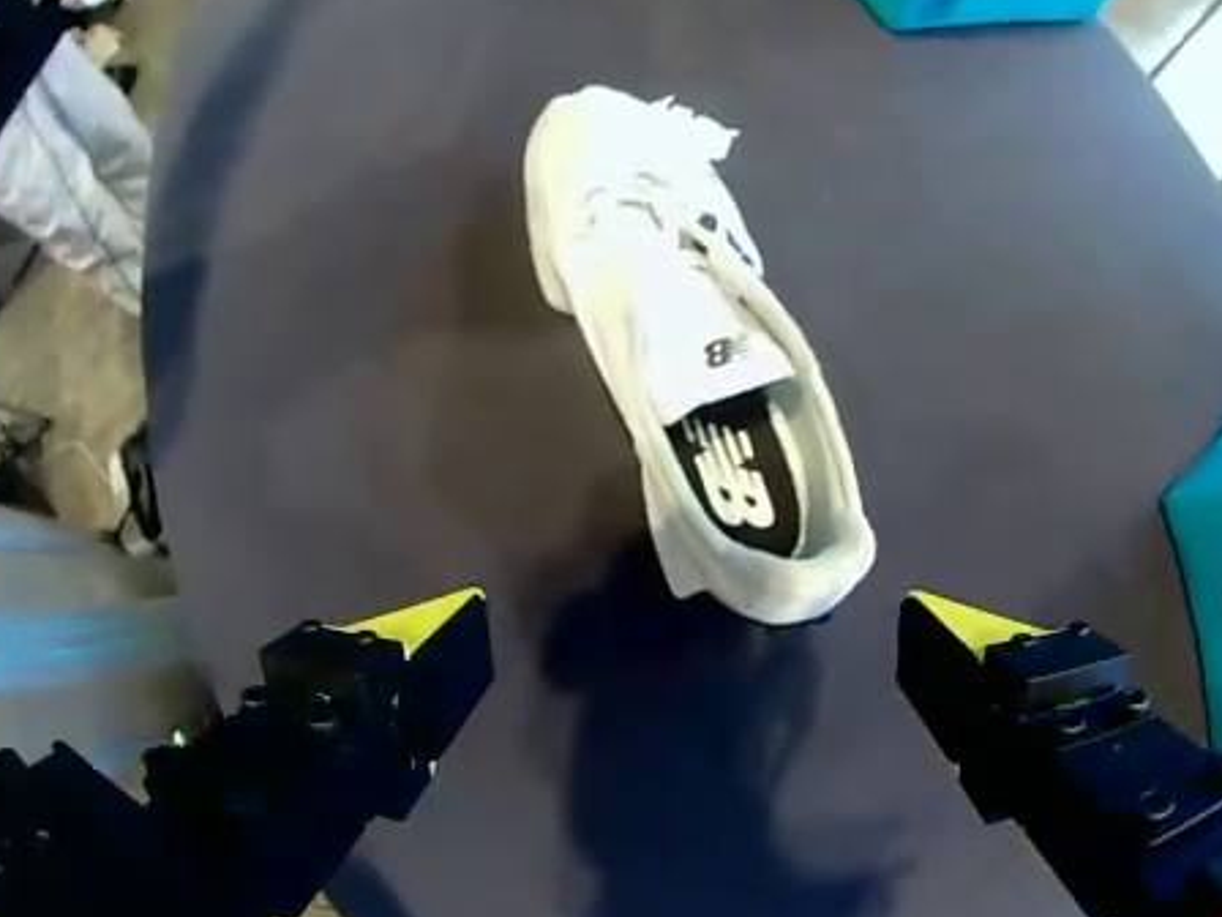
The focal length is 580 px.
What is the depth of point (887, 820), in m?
0.253
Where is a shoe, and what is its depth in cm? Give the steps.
Pixel: (639, 238)
Endpoints: (608, 386), (792, 319)
Apparent span = √((792 - 608)² + (386 - 319)²) = 196 px
Actual span ≈ 7.4 cm
Distance = focal length · actual span / apparent span = 580 · 7.4 / 196 = 21.9 cm
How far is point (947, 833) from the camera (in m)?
0.251
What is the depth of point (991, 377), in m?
0.316
